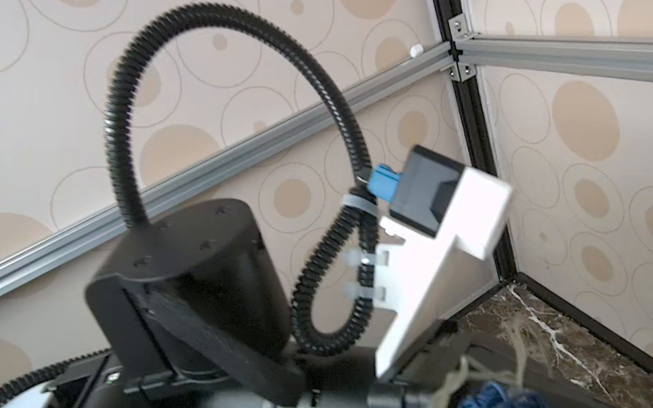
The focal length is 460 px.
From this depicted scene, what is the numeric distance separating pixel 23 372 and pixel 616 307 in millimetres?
845

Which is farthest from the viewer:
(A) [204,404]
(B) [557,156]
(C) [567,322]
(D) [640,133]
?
(C) [567,322]

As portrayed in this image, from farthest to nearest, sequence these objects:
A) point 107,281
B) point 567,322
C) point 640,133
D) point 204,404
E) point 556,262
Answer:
point 556,262 → point 567,322 → point 640,133 → point 204,404 → point 107,281

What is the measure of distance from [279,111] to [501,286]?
52.7 cm

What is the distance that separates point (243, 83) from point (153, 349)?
0.49 metres

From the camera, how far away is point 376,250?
20.8 centimetres

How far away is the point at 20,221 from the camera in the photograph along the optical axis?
23.88 inches

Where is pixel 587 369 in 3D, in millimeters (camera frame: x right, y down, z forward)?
(385, 228, 626)

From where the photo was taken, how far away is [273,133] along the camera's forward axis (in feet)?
2.14

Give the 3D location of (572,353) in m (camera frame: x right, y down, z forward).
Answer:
(0.378, 0.215, 0.656)

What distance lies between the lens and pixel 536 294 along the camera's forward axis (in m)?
0.81

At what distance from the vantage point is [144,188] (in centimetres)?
64.0

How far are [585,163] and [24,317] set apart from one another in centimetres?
75.8

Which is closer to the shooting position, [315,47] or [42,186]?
[42,186]

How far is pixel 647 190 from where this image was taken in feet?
1.69

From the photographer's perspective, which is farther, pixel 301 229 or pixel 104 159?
pixel 301 229

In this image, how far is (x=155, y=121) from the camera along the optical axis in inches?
24.54

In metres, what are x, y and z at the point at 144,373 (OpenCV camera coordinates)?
(-0.077, 0.069, 0.207)

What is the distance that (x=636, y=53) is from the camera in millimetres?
419

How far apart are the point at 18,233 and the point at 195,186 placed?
0.21 metres

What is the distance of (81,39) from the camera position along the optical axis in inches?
22.56

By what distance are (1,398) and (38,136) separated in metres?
0.41

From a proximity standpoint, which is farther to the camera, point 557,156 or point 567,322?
point 567,322
